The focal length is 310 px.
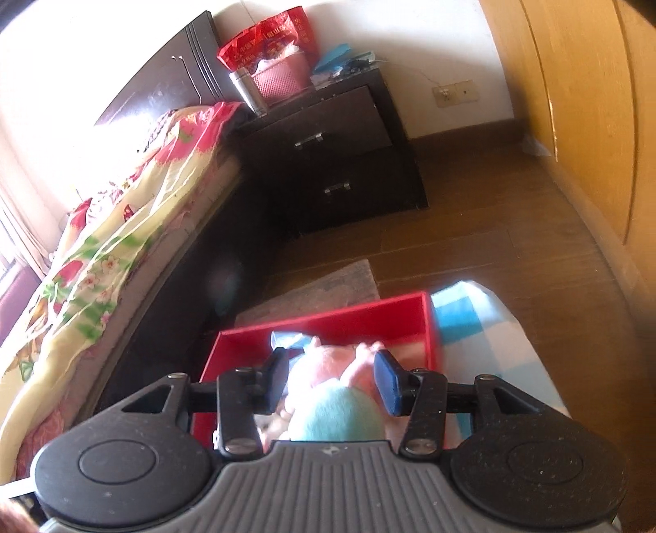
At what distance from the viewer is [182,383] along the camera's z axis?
8.1cm

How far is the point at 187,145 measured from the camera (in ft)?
2.914

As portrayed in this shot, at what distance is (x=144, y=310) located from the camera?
602mm

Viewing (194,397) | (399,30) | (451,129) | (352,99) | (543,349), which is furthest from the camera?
(451,129)

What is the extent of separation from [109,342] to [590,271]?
3.525 feet

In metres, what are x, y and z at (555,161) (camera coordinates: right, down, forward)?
(0.681, -0.377, 0.685)

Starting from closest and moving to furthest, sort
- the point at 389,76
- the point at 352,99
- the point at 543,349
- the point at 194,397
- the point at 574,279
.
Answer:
the point at 194,397 → the point at 543,349 → the point at 574,279 → the point at 352,99 → the point at 389,76

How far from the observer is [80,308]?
46.7cm

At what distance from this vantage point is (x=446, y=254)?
0.783m

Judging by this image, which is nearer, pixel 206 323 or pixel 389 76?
pixel 206 323

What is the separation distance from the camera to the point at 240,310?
1.009 meters

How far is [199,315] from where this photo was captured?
2.477 feet

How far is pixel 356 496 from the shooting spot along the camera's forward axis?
44mm

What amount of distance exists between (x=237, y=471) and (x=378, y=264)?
0.848m

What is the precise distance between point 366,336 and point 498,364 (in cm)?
15.3

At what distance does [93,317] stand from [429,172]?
1189mm

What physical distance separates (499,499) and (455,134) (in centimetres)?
131.2

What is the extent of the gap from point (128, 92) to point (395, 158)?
1371 mm

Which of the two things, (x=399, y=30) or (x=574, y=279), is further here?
(x=399, y=30)

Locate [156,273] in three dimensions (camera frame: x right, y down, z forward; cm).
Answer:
(-41.3, -2.9, 64.1)

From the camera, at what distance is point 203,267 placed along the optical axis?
78.4cm

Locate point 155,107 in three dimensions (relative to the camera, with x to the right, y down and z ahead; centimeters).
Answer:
(-83.0, -84.3, 108.8)

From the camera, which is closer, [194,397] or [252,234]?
[194,397]
